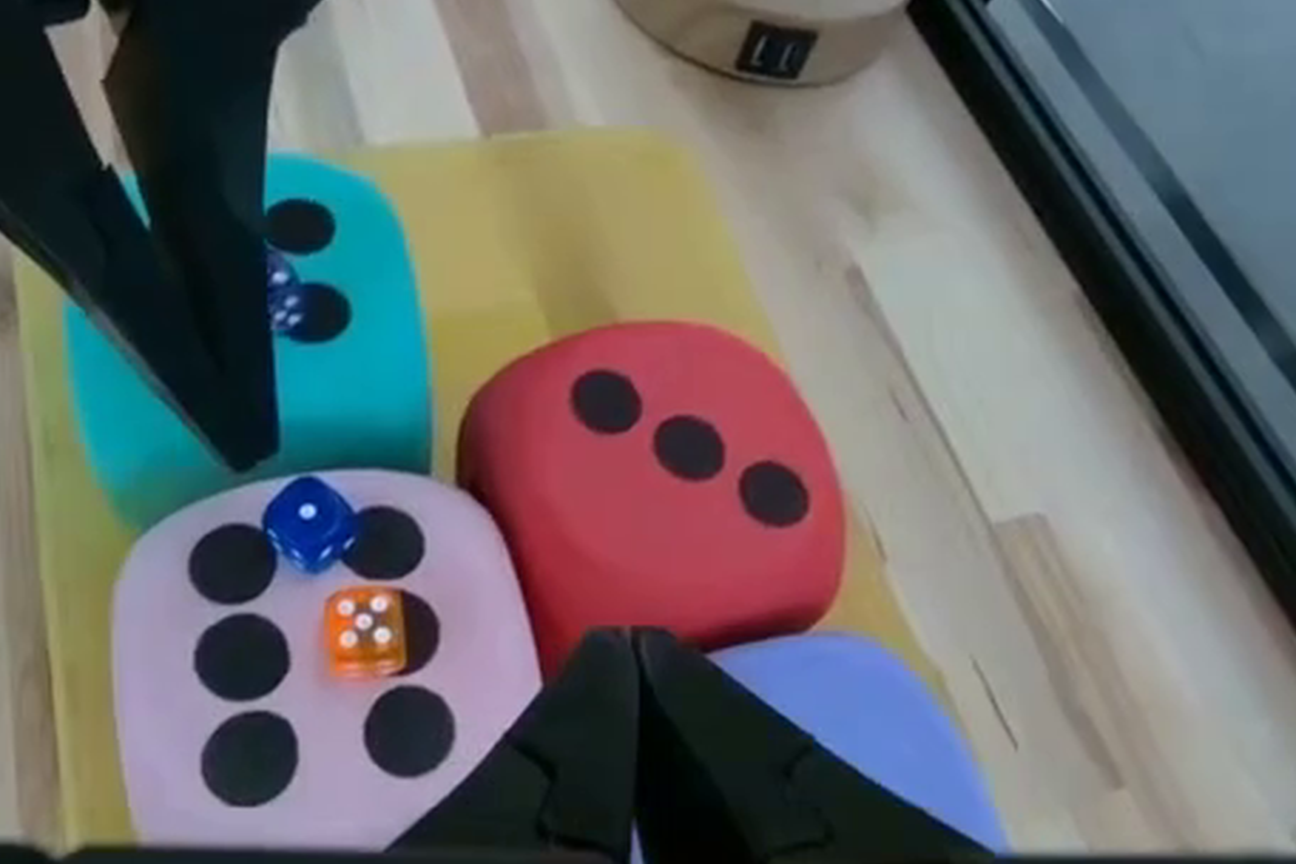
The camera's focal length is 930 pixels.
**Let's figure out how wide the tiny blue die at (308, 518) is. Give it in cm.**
Best guess: 1.7 centimetres.

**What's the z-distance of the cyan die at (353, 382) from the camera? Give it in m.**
It's about 0.206 metres away.

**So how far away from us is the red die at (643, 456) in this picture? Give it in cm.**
Somewhere near 21.0 centimetres.

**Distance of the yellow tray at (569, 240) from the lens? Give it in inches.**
I'd say 13.5 inches.

